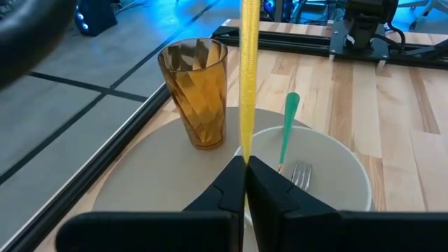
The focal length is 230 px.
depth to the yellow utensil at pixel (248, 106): 11.0cm
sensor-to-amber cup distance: 33.0cm
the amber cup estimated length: 16.3cm
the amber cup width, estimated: 7.4cm
